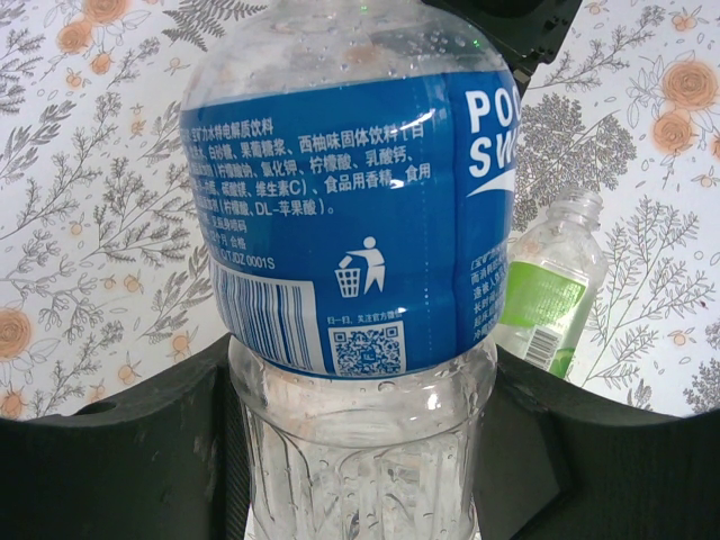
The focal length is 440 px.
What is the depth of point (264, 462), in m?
0.10
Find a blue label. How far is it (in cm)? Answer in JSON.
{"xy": [353, 203], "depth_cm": 6.6}
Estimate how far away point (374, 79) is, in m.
0.06
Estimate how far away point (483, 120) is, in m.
0.07
